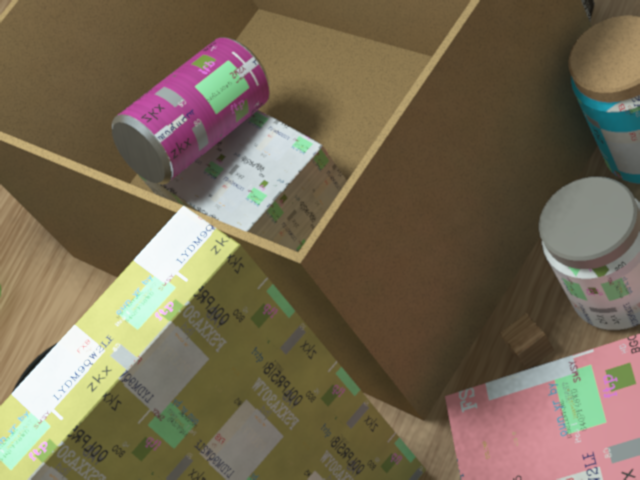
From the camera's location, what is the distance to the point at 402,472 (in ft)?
3.381

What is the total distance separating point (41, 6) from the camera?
1.199m

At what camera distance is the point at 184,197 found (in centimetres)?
120.4

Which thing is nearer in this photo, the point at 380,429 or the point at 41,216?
the point at 380,429

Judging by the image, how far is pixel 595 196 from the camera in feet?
3.279

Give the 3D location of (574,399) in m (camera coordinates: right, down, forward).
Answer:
(0.173, 0.109, 1.005)

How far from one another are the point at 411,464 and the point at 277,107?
40.2cm

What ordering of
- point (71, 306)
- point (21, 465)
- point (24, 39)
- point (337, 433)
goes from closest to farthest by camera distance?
point (21, 465) < point (337, 433) < point (24, 39) < point (71, 306)

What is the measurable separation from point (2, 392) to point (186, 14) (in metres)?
0.371

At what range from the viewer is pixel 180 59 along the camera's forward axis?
1.334 m

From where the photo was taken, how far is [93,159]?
1.291 meters

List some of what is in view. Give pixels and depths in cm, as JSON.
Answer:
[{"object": "can", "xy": [191, 110], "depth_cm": 114.9}]

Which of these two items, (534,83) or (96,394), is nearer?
(96,394)

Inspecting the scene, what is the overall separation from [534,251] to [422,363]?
0.137 m

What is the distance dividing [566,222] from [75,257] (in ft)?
1.629

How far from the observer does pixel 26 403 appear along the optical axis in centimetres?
82.5

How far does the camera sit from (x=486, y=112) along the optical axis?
1014 millimetres

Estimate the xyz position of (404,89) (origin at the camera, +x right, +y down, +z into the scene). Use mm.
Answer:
(72, -128, 1257)
